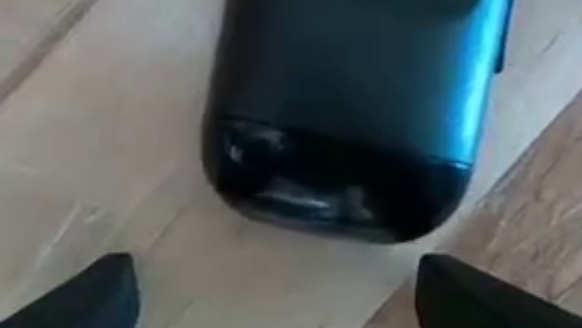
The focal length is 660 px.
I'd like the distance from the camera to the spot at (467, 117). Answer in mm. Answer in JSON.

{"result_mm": 97}

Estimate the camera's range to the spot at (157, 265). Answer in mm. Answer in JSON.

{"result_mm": 105}

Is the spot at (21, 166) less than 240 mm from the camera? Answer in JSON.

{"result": true}

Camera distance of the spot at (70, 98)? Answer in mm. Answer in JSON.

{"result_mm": 101}

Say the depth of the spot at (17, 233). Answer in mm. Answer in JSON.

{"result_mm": 100}

